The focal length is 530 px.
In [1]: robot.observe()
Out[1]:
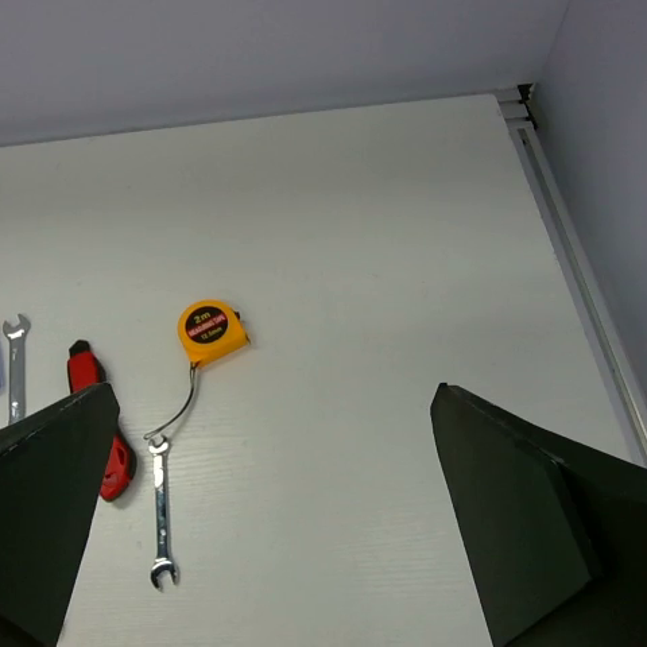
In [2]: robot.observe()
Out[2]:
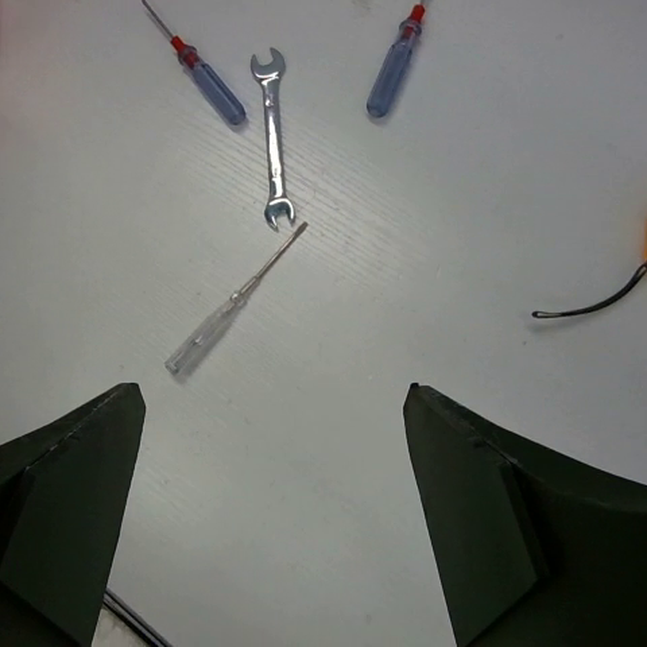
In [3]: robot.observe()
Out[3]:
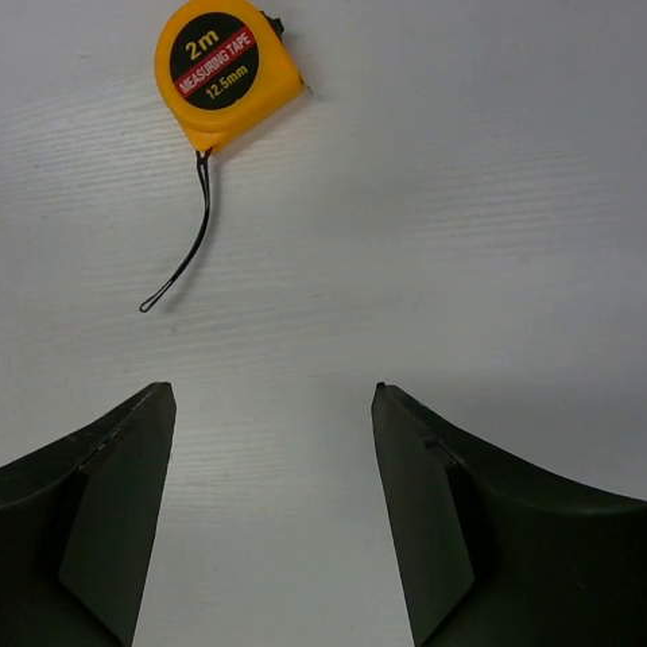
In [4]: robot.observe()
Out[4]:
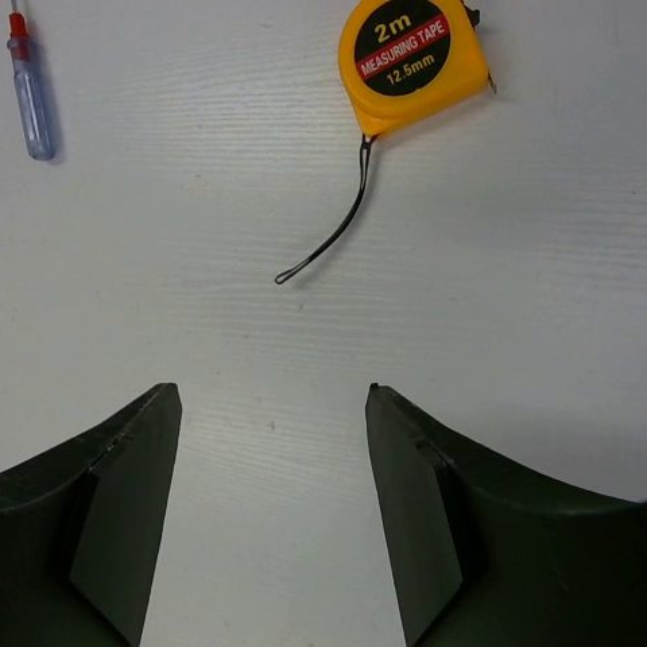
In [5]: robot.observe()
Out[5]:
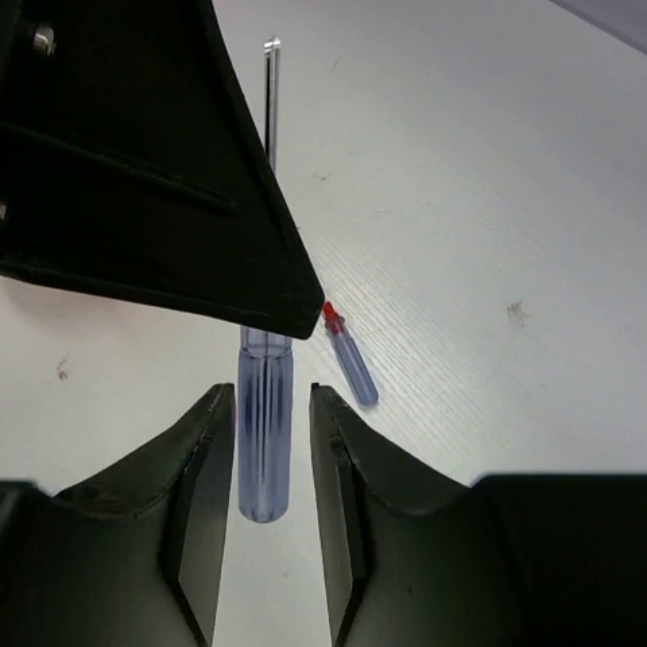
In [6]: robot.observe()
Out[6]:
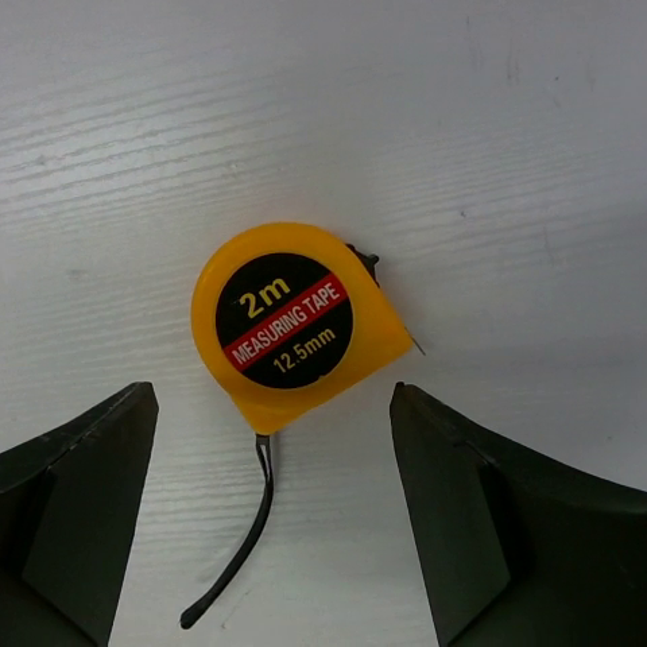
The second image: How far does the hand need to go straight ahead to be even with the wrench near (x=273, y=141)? Around 10.1 in.
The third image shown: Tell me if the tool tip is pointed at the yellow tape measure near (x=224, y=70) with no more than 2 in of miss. Yep.
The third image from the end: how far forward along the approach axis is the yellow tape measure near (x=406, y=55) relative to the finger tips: Around 5.8 in.
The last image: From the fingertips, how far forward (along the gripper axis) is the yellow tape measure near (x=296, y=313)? Around 0.8 in.
